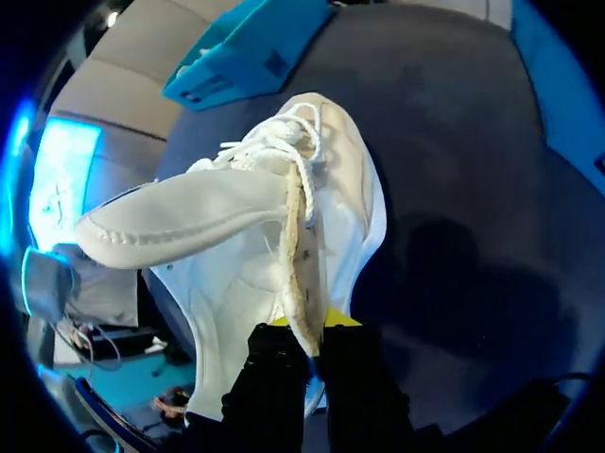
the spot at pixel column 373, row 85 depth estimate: 20.3 cm.
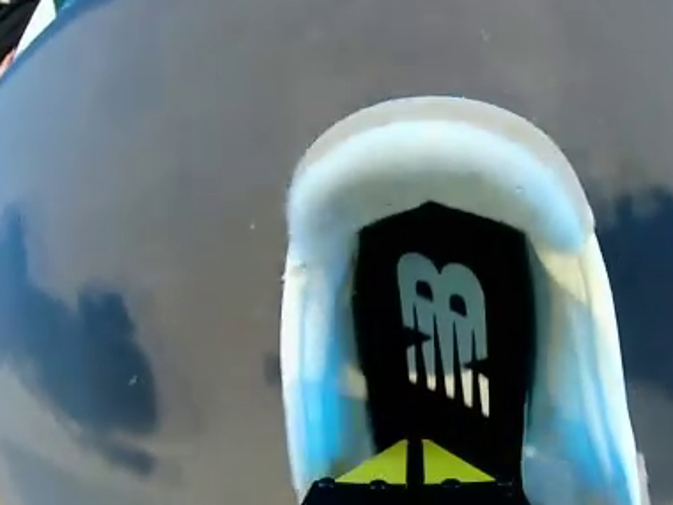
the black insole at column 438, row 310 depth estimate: 11.2 cm.
